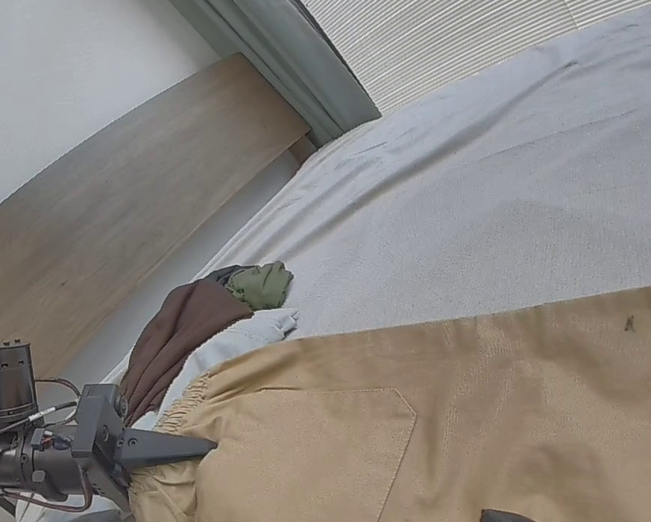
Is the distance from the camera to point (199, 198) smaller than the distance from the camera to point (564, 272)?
No

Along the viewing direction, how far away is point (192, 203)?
Approximately 106.8 cm

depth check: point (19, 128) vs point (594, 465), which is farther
Point (19, 128)

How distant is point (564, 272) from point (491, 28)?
Approximately 105.9 cm

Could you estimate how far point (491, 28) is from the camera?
Approximately 100.2 cm

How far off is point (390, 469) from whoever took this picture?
Approximately 18.3 cm

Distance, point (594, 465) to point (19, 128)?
Approximately 125.1 cm

